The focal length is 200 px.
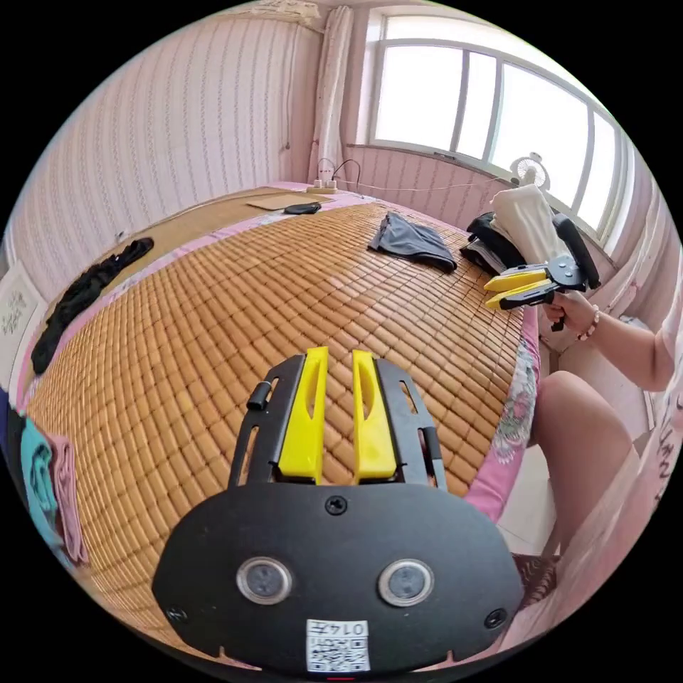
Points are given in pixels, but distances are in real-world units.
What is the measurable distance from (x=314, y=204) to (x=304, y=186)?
0.722 meters

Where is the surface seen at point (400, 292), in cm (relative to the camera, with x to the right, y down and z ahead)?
(10.9, -11.1, 37.5)

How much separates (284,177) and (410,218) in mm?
1364

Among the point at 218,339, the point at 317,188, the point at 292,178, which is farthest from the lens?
the point at 292,178

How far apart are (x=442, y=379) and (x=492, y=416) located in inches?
3.69

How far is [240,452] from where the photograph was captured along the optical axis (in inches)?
2.50

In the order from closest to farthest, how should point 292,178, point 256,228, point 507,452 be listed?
point 507,452, point 256,228, point 292,178

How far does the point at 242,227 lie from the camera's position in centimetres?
58.4

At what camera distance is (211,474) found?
158 mm

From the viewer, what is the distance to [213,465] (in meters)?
0.164

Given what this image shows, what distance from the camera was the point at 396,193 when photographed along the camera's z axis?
1313mm

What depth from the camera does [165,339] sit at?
25.8cm

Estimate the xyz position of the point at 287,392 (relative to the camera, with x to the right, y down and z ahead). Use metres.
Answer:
(-0.026, 0.020, 0.088)

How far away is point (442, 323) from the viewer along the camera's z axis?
0.328 meters

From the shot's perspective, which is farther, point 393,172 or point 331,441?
point 393,172

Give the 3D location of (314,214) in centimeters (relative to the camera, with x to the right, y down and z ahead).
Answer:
(-12.1, -52.9, 68.0)

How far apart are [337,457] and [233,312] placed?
0.915 ft

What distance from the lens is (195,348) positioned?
9.99 inches

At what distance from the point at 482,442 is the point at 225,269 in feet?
1.899

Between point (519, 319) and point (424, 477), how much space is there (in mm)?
523

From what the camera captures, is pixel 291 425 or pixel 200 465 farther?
pixel 200 465

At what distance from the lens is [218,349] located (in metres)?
0.259
